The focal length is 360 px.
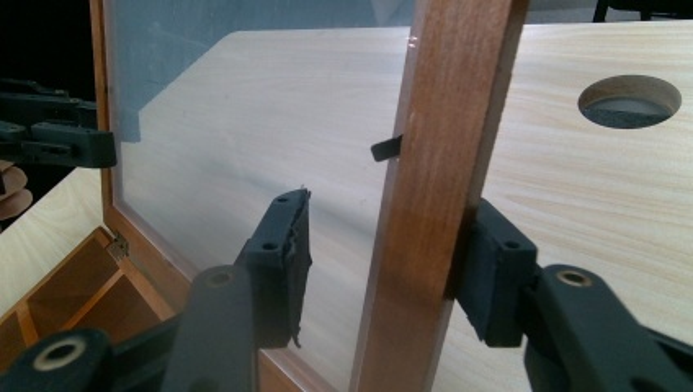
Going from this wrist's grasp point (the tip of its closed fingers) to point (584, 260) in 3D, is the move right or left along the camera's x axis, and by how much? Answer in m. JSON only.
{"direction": "right", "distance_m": 0.106}

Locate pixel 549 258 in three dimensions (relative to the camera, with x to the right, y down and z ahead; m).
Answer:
(0.102, 0.032, 0.176)

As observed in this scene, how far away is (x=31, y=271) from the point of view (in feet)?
1.152

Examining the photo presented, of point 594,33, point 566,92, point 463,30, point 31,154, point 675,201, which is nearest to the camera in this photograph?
point 463,30

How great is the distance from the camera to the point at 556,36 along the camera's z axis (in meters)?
0.275

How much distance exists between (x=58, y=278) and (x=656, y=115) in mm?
398

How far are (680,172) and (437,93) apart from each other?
0.612 ft

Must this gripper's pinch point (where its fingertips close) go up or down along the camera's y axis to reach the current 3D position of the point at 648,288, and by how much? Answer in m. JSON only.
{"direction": "down", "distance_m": 0.034}

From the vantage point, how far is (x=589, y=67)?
0.243 meters

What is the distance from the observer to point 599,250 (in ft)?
0.558

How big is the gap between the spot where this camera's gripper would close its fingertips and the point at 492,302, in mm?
48

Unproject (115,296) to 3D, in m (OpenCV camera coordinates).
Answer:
(-0.141, 0.062, 0.215)

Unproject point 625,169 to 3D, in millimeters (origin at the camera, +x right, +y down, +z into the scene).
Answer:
(151, -14, 190)

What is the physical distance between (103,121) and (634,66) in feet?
1.163

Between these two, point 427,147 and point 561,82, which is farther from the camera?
point 561,82

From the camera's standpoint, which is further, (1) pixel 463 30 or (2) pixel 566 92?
(2) pixel 566 92

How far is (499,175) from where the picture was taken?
8.57 inches

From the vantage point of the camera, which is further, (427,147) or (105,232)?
(105,232)

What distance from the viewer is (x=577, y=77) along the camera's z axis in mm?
242

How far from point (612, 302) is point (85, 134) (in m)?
0.249

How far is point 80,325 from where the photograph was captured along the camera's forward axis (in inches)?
8.10

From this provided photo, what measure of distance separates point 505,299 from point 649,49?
0.261 metres

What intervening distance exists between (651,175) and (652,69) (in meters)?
0.088

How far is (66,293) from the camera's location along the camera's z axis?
9.81 inches

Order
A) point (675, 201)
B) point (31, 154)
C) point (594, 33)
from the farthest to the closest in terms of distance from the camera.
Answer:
point (594, 33)
point (31, 154)
point (675, 201)

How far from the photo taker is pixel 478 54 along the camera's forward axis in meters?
0.064

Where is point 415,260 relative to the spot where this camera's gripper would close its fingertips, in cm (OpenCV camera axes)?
(0.7, 0.8, -3.3)
